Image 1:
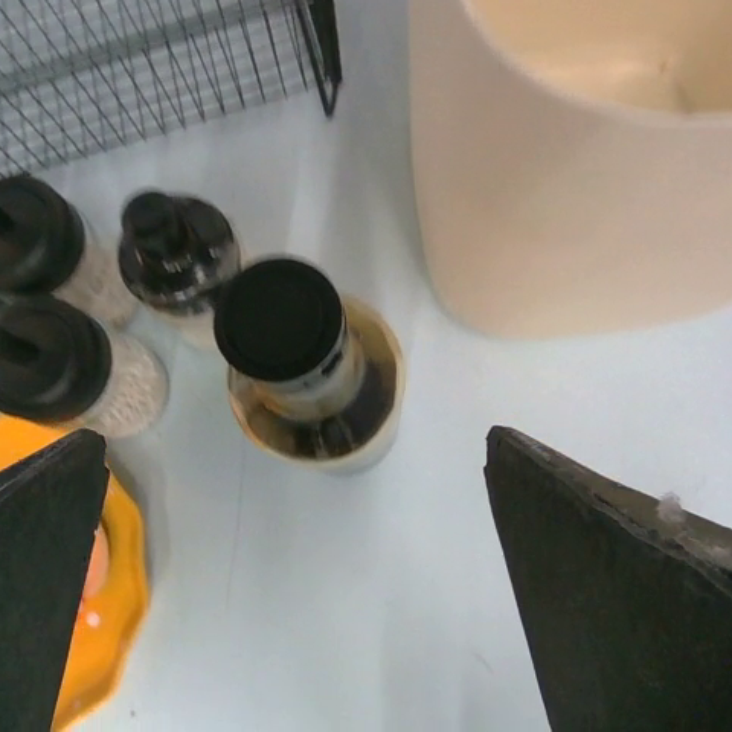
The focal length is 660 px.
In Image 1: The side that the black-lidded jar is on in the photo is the left.
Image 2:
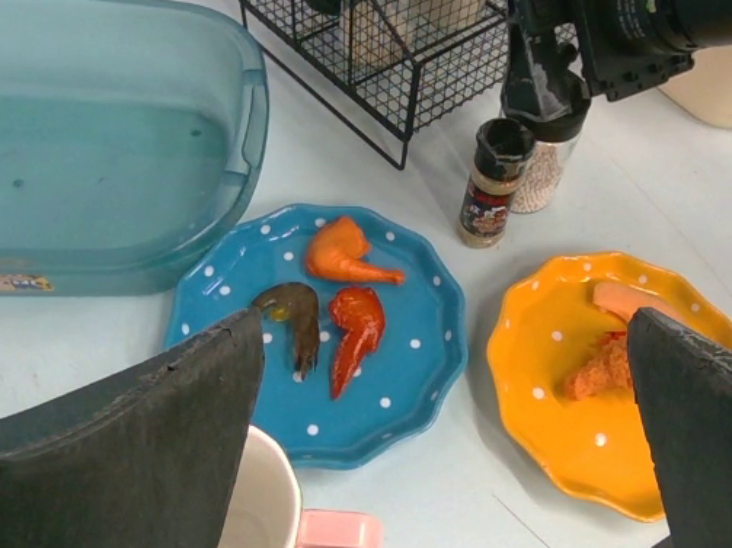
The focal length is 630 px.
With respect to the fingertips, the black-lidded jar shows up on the right side of the frame.
